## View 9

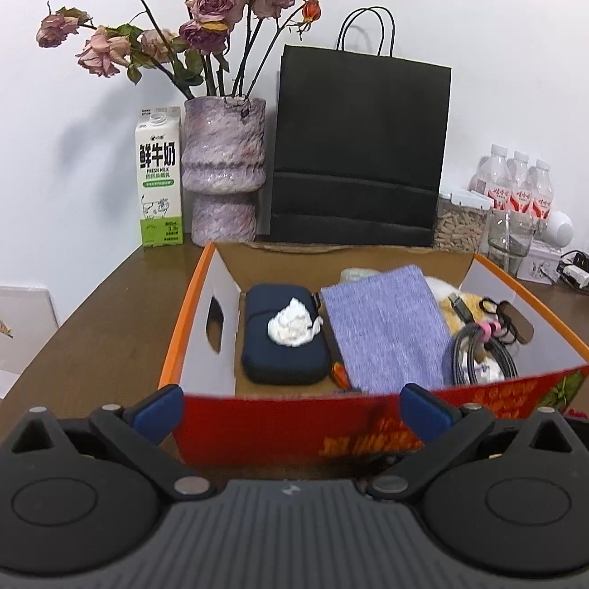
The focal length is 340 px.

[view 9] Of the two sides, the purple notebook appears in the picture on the right.
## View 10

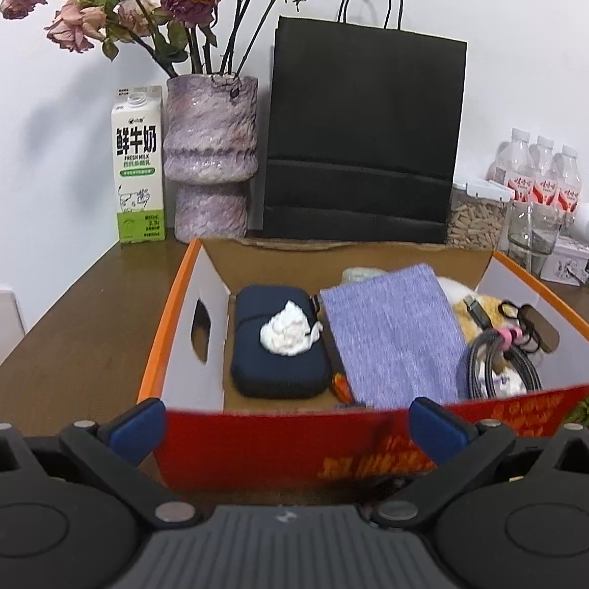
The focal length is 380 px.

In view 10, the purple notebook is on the right.
